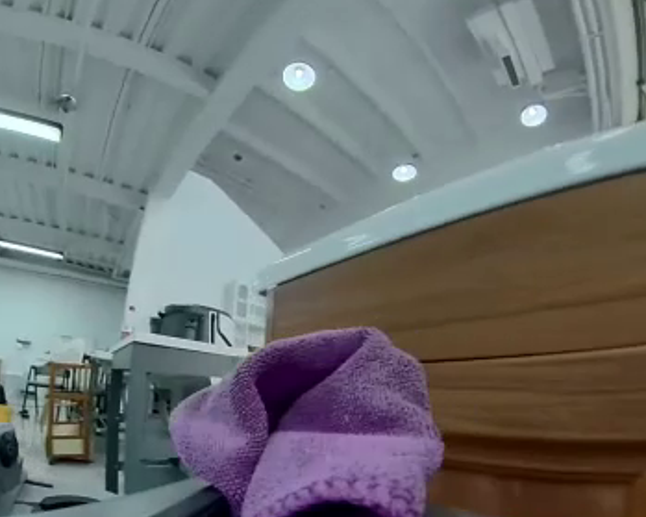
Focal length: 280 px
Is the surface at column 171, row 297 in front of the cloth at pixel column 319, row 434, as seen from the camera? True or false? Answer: False
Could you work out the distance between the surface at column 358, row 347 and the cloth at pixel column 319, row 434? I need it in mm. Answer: Best guess: 34 mm.
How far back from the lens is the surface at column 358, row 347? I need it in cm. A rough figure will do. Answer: It's about 10 cm away.
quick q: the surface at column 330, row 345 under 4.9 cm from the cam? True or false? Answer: False
